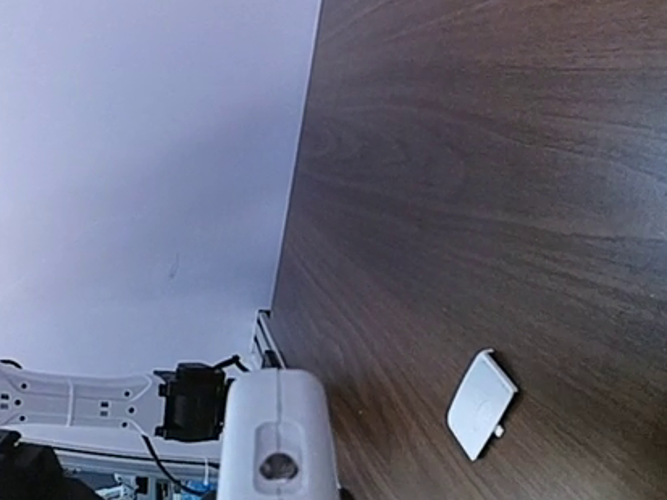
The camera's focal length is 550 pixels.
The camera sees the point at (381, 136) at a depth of 17.3 in.
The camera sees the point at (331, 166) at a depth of 22.3 in.
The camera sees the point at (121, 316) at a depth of 30.1 in.
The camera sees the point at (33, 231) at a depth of 27.5 in.
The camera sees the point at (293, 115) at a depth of 30.0 in.
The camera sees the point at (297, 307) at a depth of 24.5 in.
